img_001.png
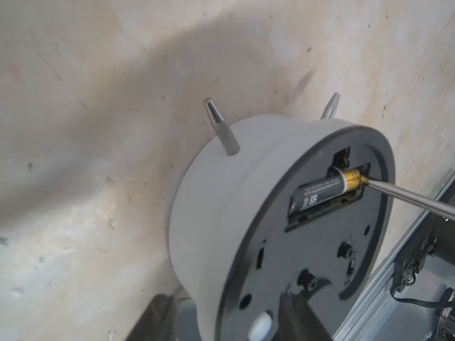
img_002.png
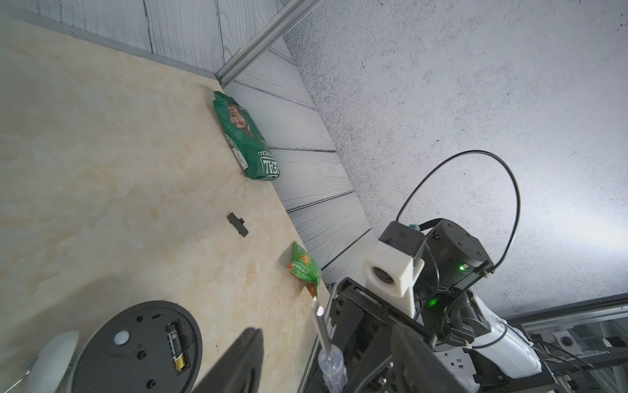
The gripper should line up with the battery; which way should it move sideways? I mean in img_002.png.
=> left
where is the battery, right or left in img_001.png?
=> right
